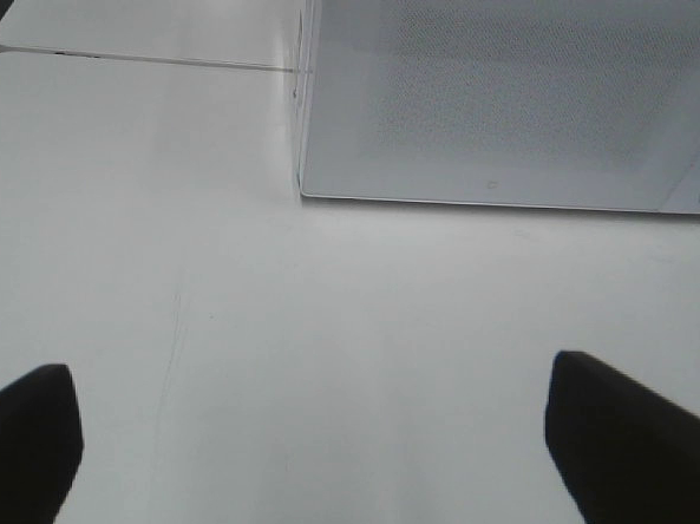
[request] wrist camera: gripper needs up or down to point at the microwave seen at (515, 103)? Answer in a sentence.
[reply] In the wrist camera image, pointing straight at the microwave requires the gripper to move up.
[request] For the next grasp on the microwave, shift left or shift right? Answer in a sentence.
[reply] The microwave is positioned to the gripper's right.
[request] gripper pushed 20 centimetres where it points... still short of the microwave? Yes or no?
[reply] yes
